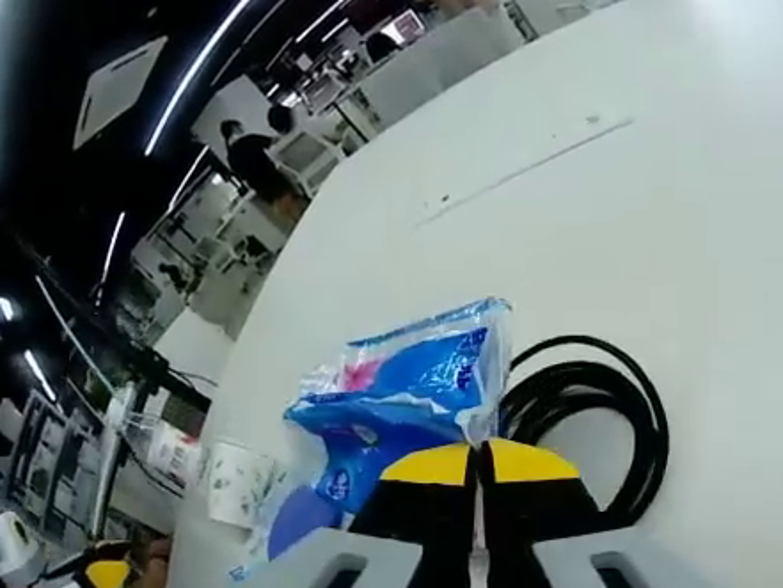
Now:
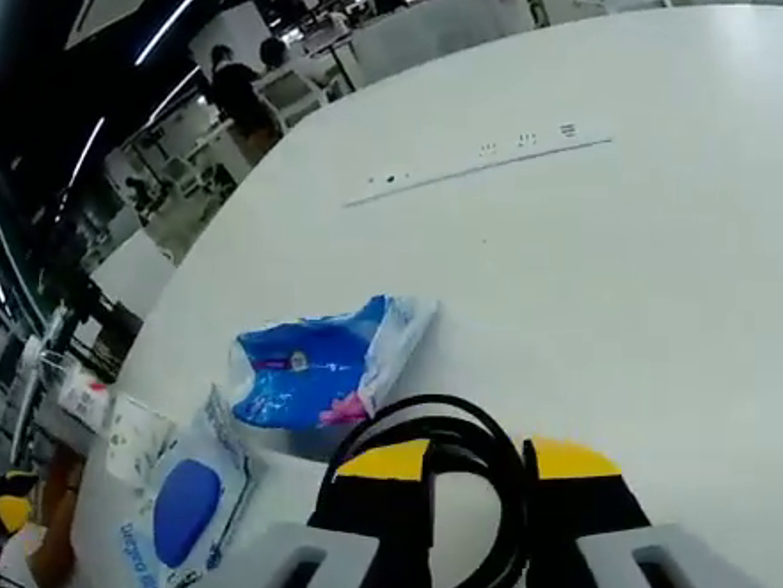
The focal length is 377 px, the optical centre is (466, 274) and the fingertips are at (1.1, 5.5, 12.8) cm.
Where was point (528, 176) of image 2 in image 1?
[565, 168]
